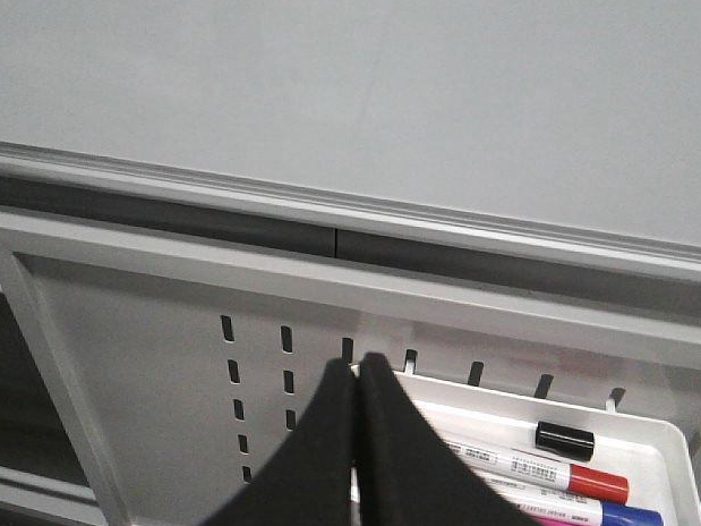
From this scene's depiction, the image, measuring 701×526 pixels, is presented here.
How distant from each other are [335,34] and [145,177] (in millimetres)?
130

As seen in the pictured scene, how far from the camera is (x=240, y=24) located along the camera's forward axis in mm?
252

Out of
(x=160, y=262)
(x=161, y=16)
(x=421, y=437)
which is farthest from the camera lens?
(x=160, y=262)

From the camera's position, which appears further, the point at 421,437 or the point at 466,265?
the point at 466,265

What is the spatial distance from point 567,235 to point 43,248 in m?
0.301

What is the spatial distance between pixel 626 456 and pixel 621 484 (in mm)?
22

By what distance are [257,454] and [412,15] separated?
1.236 feet

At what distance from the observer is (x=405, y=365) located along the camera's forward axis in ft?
1.228

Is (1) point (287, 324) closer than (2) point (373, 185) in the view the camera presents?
No

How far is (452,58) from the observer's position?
243mm

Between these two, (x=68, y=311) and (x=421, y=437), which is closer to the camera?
(x=421, y=437)

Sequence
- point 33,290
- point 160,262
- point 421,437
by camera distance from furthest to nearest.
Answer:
1. point 33,290
2. point 160,262
3. point 421,437

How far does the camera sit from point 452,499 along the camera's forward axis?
67 millimetres

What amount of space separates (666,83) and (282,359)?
0.947ft

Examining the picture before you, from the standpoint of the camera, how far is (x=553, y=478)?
320 millimetres

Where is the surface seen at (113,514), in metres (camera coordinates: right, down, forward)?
(-0.234, 0.247, 0.563)

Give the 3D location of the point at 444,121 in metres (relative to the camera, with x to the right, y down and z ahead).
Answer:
(0.045, -0.067, 0.262)

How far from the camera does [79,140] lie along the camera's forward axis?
0.306 metres

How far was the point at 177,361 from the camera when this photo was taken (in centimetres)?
41.6

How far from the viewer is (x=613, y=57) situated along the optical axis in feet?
0.759

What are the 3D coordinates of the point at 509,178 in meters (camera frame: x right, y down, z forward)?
(0.079, -0.042, 0.274)

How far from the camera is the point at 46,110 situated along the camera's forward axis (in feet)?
0.981

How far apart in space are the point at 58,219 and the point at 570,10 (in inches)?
11.82
